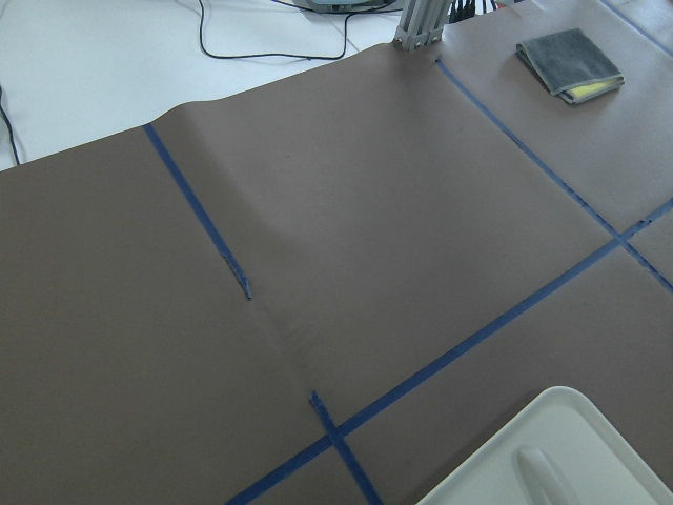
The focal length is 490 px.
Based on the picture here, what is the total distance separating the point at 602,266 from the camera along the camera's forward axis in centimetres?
48.1

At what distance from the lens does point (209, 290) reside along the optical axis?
0.40m

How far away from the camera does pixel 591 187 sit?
54.6 centimetres

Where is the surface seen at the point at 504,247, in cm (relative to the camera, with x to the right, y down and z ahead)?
(16.4, -0.7, 48.1)

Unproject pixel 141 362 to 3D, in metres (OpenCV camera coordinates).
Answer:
(-0.147, 0.081, 0.368)

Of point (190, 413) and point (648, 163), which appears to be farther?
point (648, 163)

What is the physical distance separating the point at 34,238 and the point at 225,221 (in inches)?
6.19

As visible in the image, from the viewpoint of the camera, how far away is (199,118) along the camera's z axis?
1.701 feet

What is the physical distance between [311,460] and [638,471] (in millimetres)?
260

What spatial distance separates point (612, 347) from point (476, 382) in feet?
0.45

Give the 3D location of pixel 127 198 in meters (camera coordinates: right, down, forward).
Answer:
(-0.189, -0.052, 0.443)

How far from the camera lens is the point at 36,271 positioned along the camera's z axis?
1.286ft

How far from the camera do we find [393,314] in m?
0.42

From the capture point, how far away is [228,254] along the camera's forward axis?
0.43 m

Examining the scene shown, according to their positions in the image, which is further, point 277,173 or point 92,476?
point 277,173

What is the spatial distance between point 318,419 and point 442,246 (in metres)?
0.20

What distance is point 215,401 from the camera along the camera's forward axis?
363 mm

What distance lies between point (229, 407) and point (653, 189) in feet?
1.70

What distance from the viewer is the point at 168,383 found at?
1.196 feet

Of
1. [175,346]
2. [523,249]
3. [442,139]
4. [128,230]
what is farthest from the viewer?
[442,139]

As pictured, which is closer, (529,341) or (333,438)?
(333,438)

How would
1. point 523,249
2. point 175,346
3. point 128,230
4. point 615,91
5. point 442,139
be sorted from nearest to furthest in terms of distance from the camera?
point 175,346
point 128,230
point 523,249
point 442,139
point 615,91

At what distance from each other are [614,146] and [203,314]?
1.688 ft
